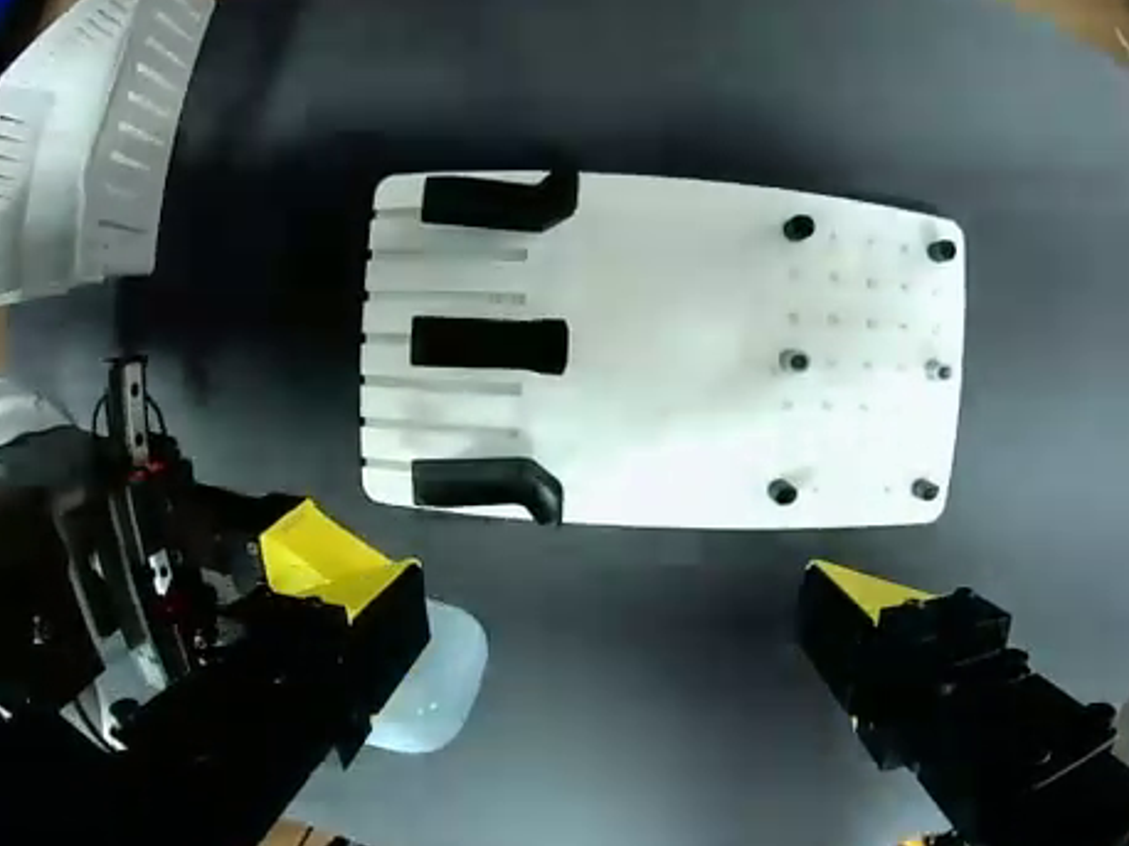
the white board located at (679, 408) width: 15.9 cm
